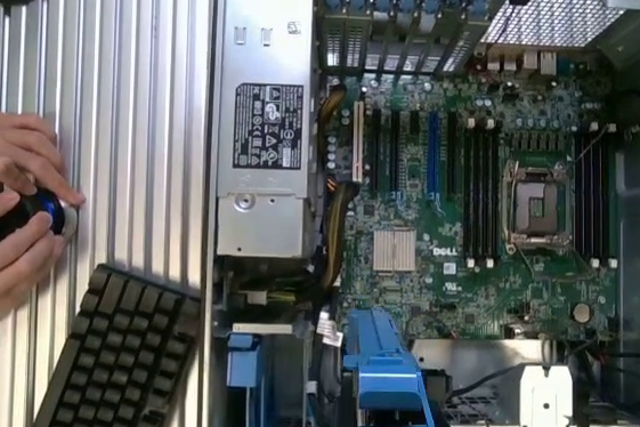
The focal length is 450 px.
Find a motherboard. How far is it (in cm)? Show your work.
Location: (480, 222)
Edges: (466, 78), (480, 338)
Size in the image = √((480 − 466)² + (338 − 78)²) = 260 px
True size ≈ 28.4 cm
Distance from the camera = focal length × true size / size in the image = 450 × 28.4 / 260 = 49.2 cm
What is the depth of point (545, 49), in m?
0.467
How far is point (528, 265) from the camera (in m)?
0.486
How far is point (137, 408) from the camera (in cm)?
44.6
